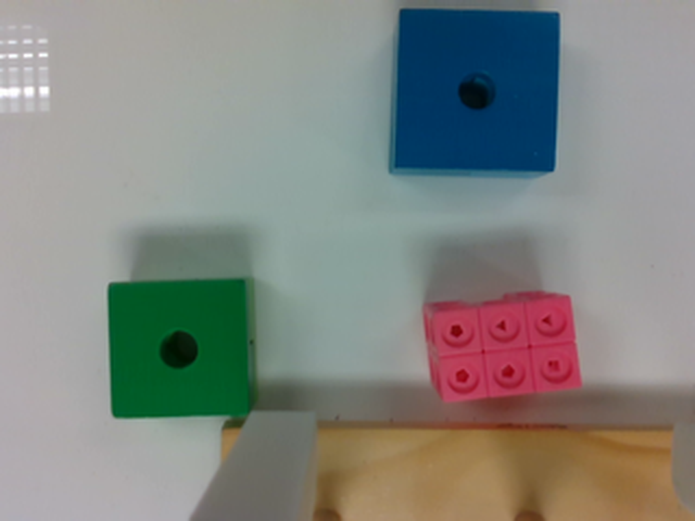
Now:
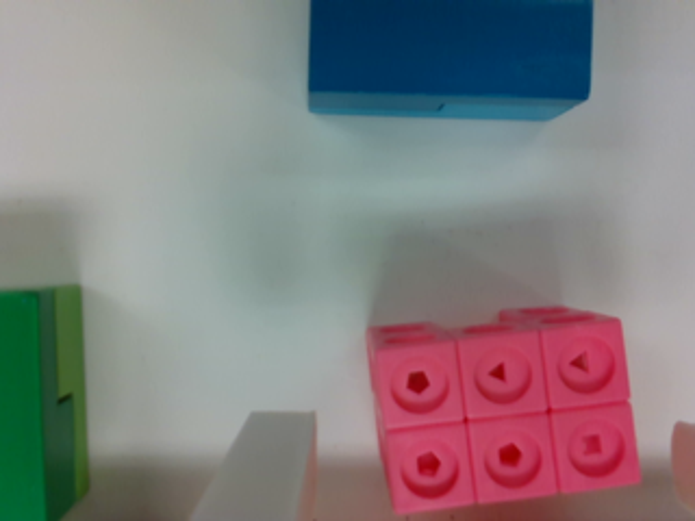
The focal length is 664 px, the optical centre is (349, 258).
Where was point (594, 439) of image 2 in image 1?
[555, 362]
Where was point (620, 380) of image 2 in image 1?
[569, 330]
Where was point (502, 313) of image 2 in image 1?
[505, 294]
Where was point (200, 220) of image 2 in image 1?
[323, 238]
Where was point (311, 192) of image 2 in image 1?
[389, 221]
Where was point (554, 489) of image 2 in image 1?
[532, 389]
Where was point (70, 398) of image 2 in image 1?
[253, 342]
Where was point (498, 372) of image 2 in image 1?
[501, 325]
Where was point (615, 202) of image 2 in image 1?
[574, 227]
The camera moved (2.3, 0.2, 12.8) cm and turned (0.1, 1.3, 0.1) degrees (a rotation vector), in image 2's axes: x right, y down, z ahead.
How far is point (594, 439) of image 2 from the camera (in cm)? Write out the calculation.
In image 1: (555, 362)
Lens distortion: small
With the camera's turn undone = (555, 362) rotated by (-0.1, -1.3, -0.1) degrees = (539, 362)
Parallax in y = 362 − 439 = -77 px
Pixels from centre = 362 − 258 = 104 px
Depth = (focal length × move down − pixels from centre × move ahead) / parallax = (664 × 0.2 − 104 × 12.8) / (-77) = (132.8 − 1331.2) / (-77) = -1198.4 / (-77) = 15.6 cm
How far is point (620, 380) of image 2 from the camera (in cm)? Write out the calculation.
In image 1: (569, 330)
Lens distortion: small
With the camera's turn undone = (569, 330) rotated by (-0.1, -1.3, -0.1) degrees = (553, 330)
Parallax in x = 553 − 620 = -67 px
Pixels from centre = 553 − 349 = 204 px
Depth = (focal length × move right − pixels from centre × move ahead) / parallax = (664 × 2.3 − 204 × 12.8) / (-67) = (1527.2 − 2611.2) / (-67) = -1084 / (-67) = 16.2 cm
